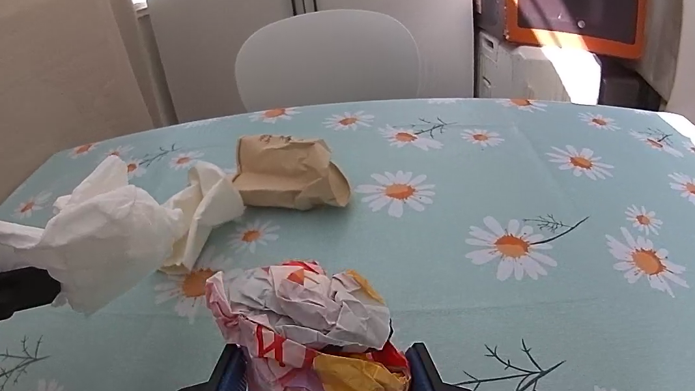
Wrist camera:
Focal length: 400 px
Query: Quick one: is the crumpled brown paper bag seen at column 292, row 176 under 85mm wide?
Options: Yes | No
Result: Yes
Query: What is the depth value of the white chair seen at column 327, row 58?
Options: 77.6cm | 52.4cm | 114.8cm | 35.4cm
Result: 77.6cm
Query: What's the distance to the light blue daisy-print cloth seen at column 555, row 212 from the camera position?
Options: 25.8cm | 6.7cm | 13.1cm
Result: 25.8cm
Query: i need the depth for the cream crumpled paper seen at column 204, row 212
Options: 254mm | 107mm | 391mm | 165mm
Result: 254mm
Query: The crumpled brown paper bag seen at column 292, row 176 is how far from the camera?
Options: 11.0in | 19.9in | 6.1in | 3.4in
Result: 11.0in
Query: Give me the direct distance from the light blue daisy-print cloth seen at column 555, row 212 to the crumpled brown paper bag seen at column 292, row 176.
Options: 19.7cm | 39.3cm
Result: 19.7cm
